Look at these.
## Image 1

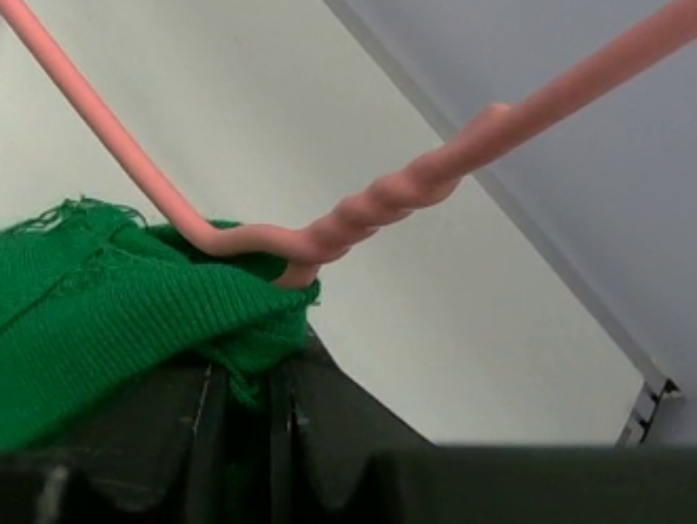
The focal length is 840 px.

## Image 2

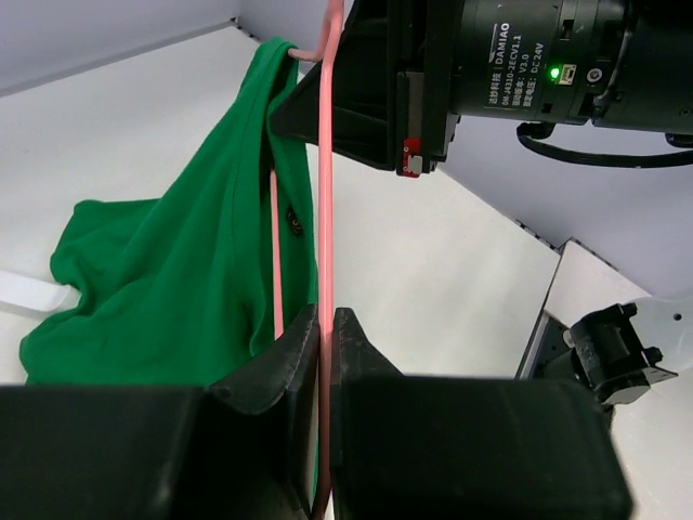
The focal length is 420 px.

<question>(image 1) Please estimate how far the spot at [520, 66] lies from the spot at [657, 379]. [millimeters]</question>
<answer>313</answer>
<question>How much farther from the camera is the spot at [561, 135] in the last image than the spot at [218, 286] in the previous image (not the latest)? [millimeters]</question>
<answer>518</answer>
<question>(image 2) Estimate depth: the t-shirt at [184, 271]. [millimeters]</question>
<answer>319</answer>
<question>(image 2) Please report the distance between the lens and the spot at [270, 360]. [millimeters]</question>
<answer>94</answer>
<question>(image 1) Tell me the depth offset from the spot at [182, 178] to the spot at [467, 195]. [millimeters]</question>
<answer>144</answer>
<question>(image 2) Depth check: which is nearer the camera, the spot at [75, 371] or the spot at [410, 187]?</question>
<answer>spot at [75, 371]</answer>
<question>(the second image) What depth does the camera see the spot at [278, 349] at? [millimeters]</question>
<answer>101</answer>
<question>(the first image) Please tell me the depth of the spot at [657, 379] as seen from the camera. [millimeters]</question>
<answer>769</answer>
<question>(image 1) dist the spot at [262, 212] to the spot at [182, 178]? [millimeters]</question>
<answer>62</answer>
